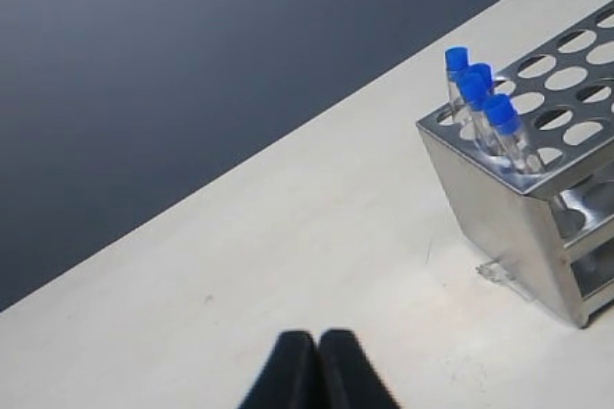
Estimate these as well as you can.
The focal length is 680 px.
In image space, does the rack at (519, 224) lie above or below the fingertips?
In the picture, the rack at (519, 224) is above the fingertips.
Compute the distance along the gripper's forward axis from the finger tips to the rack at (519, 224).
About 21.0 centimetres.
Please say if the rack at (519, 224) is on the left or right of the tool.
Hmm, right.
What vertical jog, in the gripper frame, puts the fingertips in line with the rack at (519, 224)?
You'd move 5.7 centimetres down.
